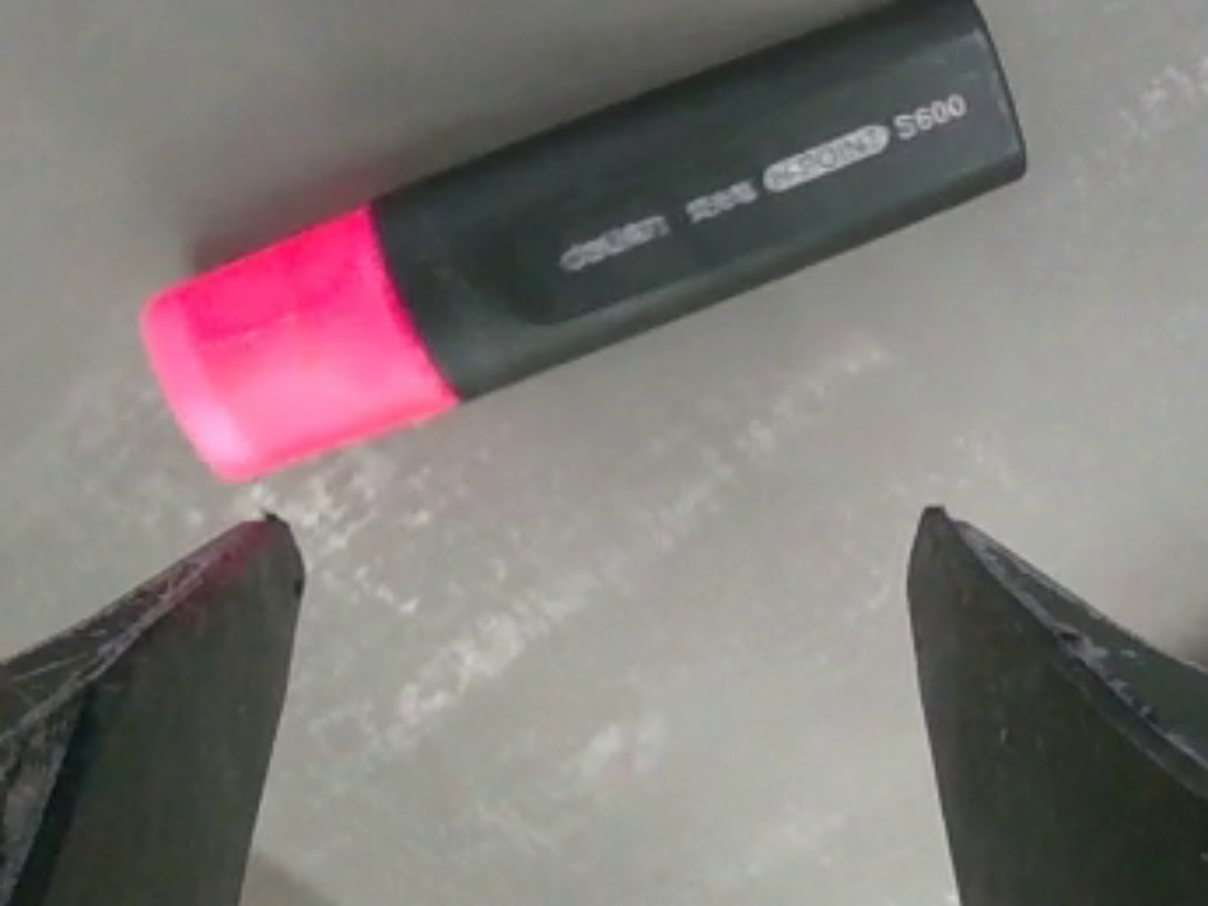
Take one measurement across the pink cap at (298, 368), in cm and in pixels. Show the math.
True size ≈ 2.5 cm
Edge pixels: (251, 257), (332, 447)
Apparent size = √((332 − 251)² + (447 − 257)²) = 207 px
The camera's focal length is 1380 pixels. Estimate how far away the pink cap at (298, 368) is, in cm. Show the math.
Distance = focal length × true size / apparent size = 1380 × 2.5 / 207 = 16.7 cm
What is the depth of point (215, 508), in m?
0.195
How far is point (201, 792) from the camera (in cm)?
11.4
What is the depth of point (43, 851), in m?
0.083
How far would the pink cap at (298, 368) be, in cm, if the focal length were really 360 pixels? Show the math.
Distance = focal length × true size / apparent size = 360 × 2.5 / 207 = 4.3 cm
